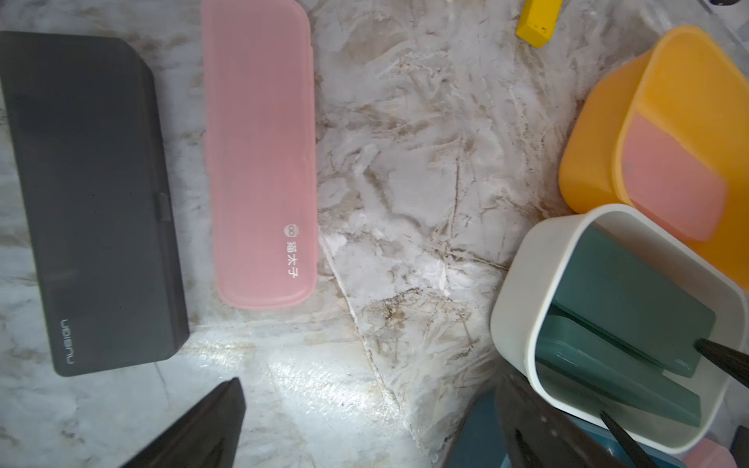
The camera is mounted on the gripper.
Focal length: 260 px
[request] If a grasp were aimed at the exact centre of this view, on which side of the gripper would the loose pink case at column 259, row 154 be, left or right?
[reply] Left.
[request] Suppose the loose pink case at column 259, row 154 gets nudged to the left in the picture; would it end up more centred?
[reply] No.
